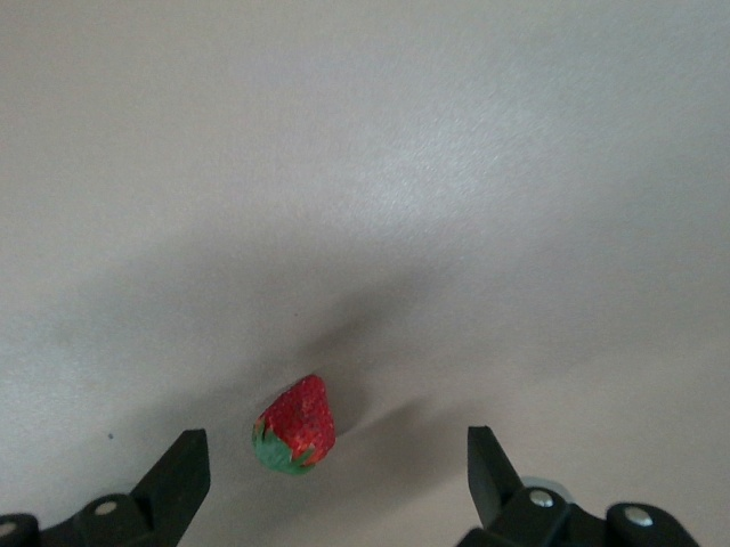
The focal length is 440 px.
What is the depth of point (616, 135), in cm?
18.5
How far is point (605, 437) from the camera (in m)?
0.198
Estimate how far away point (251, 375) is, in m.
0.191
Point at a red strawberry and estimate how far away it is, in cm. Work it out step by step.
Pixel: (294, 430)
Edges: (264, 464), (326, 401)
Size in the image = sqrt((326 - 264)**2 + (464 - 401)**2) = 88 px
Actual size ~ 3.4 cm
Depth = focal length * actual size / size in the image = 440 * 3.4 / 88 = 17.0 cm
